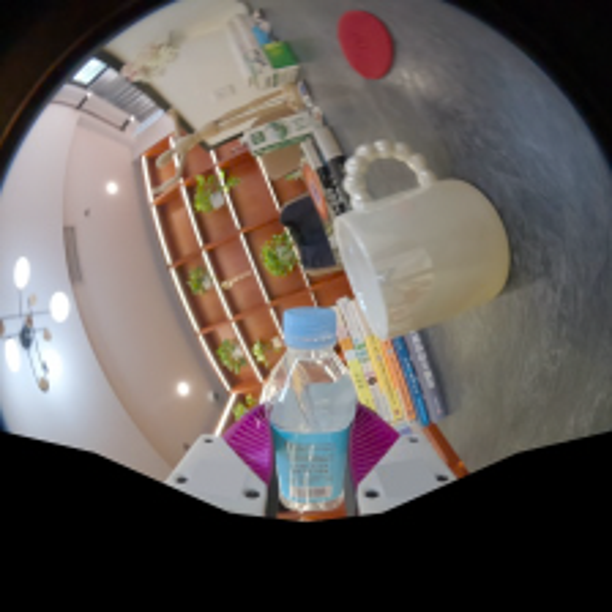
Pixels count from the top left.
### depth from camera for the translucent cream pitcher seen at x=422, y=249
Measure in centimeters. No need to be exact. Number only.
10

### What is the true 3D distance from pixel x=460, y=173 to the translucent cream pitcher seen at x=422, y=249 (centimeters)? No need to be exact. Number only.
7

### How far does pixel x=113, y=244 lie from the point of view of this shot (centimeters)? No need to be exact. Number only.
162

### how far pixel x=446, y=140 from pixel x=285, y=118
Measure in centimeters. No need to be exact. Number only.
37

